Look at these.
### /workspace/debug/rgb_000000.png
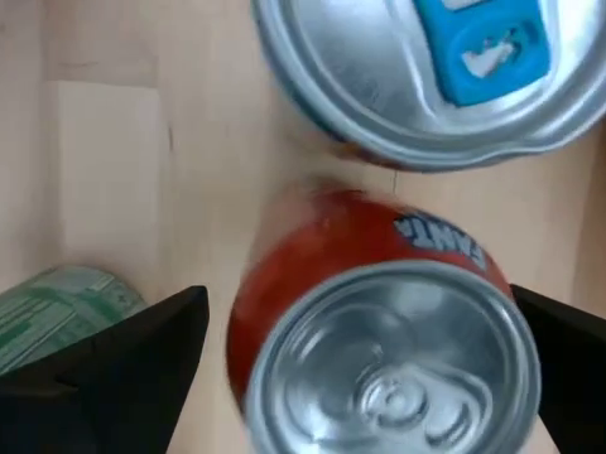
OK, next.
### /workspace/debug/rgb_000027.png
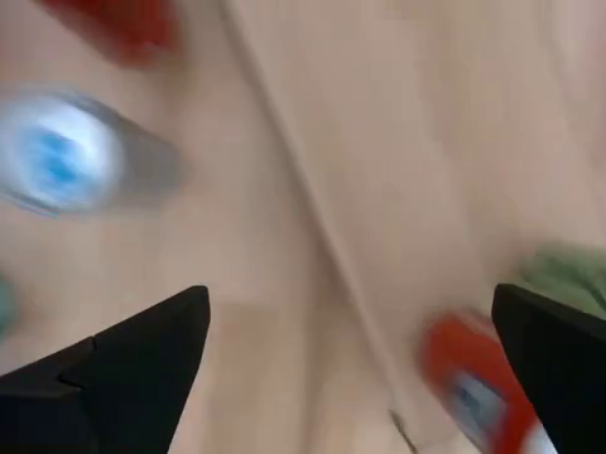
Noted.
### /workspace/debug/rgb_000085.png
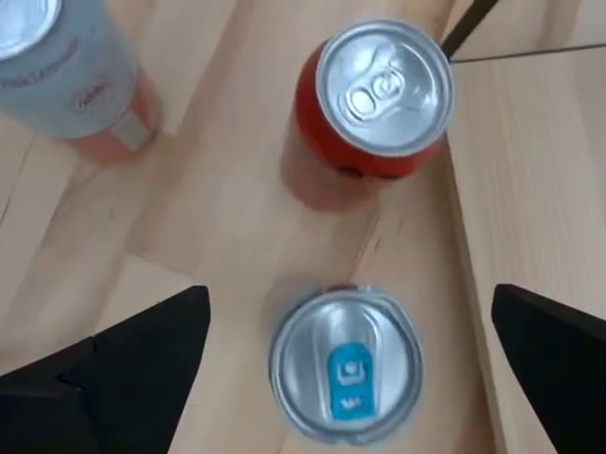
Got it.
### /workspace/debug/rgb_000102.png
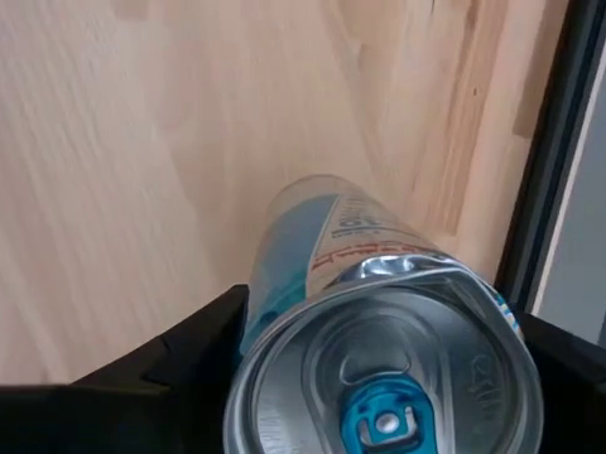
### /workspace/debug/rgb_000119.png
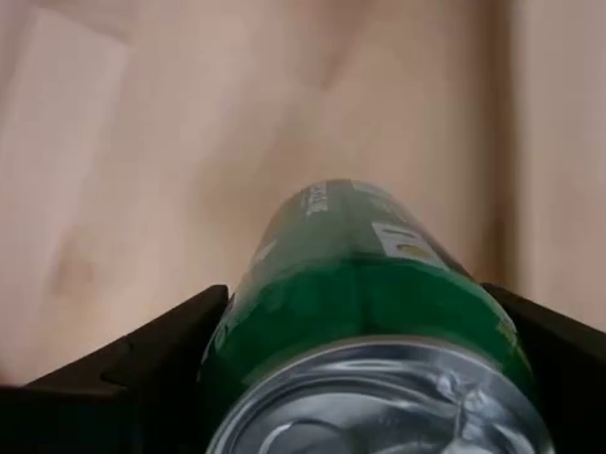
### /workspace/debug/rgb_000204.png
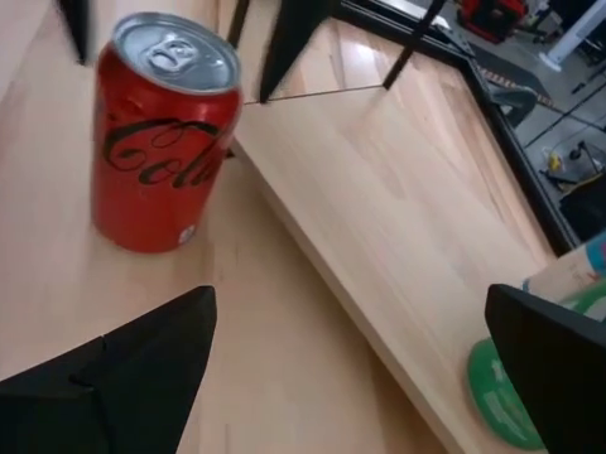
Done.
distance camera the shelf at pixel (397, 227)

Somewhere near 29.5 centimeters.

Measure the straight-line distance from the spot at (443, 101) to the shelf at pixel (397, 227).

About 33.0 centimeters, straight-line.

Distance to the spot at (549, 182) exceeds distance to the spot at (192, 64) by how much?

It's 217.1 centimeters deeper.

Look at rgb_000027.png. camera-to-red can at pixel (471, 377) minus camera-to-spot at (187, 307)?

The gap is 14.2 centimeters.

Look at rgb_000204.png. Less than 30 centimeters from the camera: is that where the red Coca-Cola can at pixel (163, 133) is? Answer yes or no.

yes

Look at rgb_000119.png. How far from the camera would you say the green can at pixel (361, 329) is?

That's 6.0 centimeters.

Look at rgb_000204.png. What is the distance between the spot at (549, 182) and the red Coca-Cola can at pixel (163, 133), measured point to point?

Around 265.9 centimeters, point to point.

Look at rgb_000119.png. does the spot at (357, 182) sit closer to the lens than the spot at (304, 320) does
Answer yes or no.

no

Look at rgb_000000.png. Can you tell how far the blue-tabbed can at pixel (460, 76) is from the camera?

It's roughly 7.0 centimeters from the lens.

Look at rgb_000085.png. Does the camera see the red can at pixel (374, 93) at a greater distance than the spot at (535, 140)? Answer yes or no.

no

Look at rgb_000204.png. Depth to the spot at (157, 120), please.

The spot at (157, 120) sits about 17.4 centimeters away.

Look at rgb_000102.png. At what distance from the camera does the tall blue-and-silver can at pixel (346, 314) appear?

Around 7.0 centimeters.

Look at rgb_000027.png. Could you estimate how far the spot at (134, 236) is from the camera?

Somewhere near 30.6 centimeters.

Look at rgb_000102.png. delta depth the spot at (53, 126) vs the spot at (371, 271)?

The spot at (53, 126) is 12.9 centimeters farther back.

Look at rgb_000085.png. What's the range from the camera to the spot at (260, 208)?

Depth: 26.4 centimeters.

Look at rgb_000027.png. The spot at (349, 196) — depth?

27.1 centimeters or so.

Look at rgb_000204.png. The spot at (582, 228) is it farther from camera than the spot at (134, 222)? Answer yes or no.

yes

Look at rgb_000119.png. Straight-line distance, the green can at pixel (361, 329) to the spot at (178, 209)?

Looks like 16.8 centimeters.

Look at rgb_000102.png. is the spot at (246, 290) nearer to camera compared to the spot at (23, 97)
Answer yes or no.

yes

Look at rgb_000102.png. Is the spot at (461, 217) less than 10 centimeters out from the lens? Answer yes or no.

no

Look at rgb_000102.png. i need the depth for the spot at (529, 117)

Close to 27.8 centimeters.

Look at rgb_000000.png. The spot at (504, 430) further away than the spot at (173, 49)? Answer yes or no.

no

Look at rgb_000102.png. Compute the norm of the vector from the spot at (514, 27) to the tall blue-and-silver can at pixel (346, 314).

approx 28.5 centimeters

